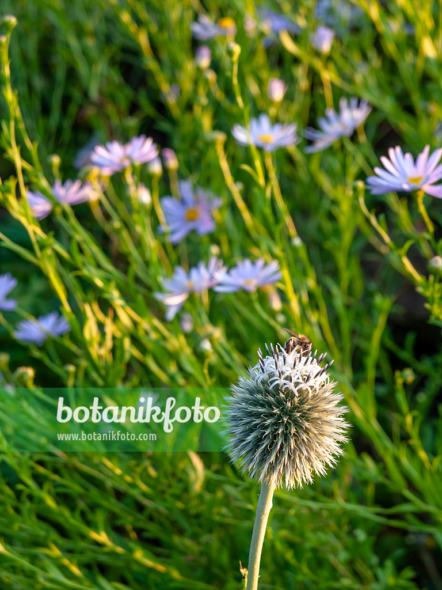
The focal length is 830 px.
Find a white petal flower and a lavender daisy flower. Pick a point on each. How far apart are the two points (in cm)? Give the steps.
White petal flower: at (266, 133), depth ≈ 43.3 cm
Lavender daisy flower: at (188, 284), depth ≈ 39.4 cm
Difference across the image ≈ 8.8 cm
Depth difference = 43.3 - 39.4 = 3.9 cm
Straight-line distance = √(difference across the image² + depth difference²) = √(8.8² + 3.9²) = 9.6 cm
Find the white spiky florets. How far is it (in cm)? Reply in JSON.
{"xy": [286, 419], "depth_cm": 28.5}
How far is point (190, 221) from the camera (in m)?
0.477
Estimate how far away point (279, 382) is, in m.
0.280
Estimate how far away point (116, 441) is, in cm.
39.9
